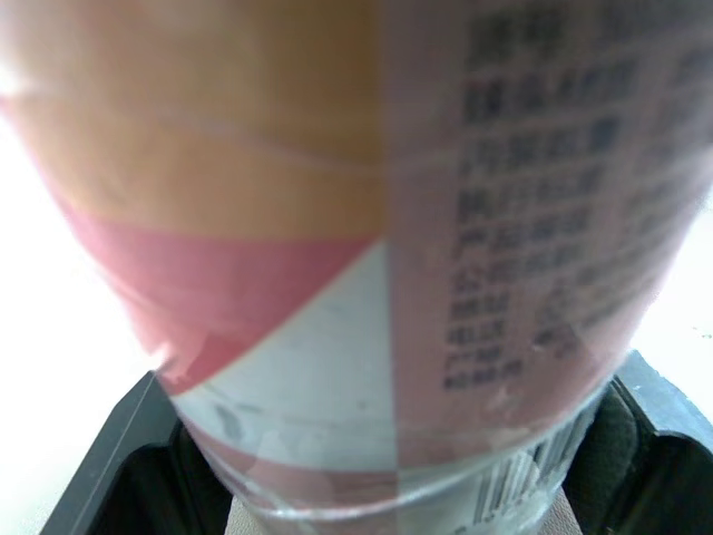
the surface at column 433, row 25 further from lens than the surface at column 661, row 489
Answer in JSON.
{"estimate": false}
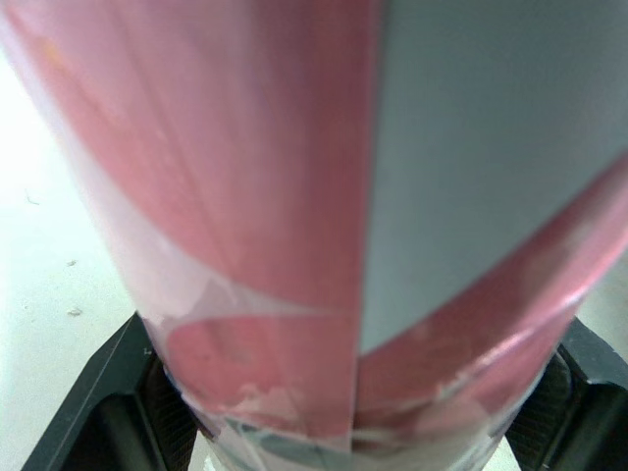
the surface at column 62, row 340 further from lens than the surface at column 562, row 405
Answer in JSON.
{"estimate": true}
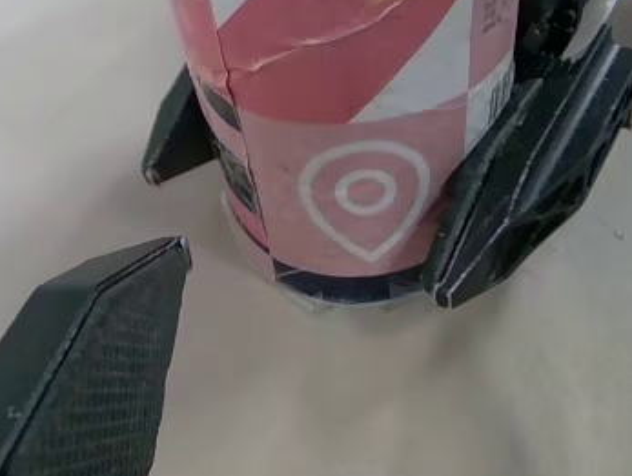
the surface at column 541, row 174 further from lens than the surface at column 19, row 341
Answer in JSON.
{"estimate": true}
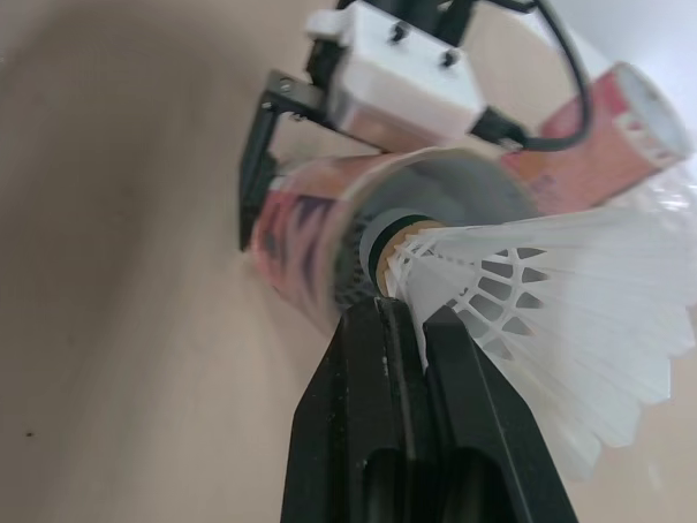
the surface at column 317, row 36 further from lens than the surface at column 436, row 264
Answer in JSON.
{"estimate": true}
